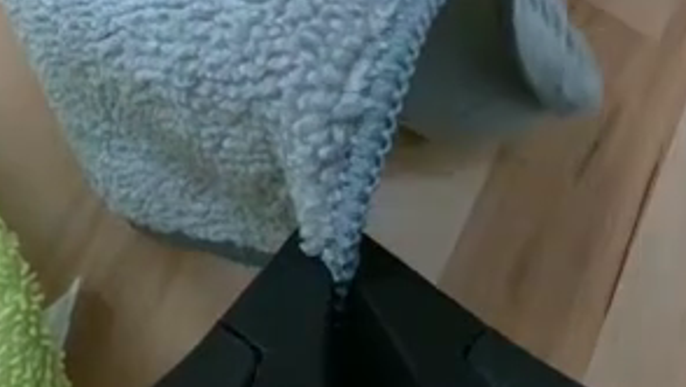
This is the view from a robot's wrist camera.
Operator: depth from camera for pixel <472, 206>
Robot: Roughly 19.9 cm
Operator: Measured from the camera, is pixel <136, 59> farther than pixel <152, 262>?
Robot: No
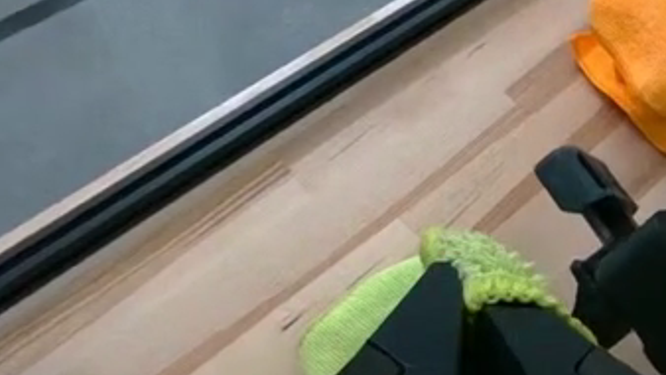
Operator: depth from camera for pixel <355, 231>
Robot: Roughly 37.6 cm
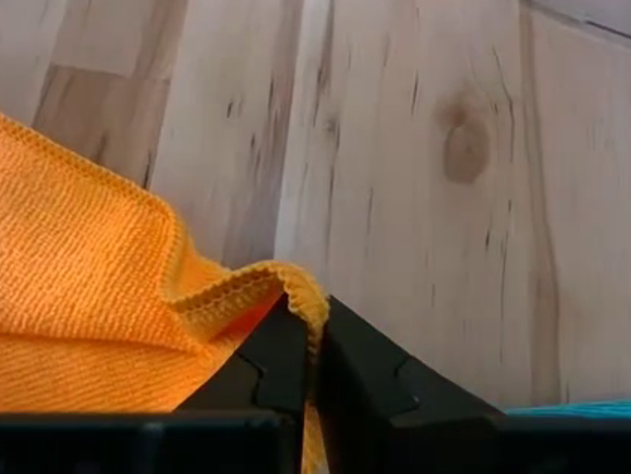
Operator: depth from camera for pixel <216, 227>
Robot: Roughly 15.7 cm
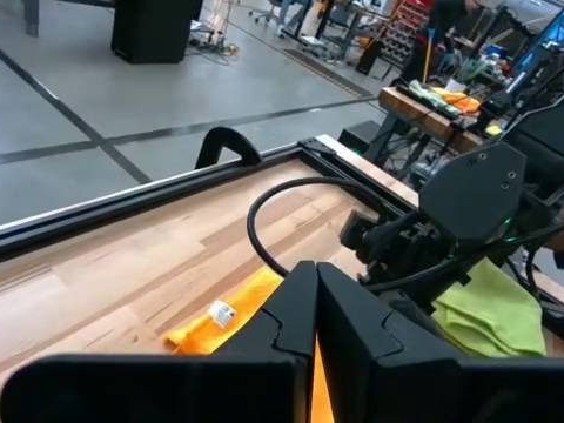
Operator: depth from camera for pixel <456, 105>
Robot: Roughly 178.0 cm
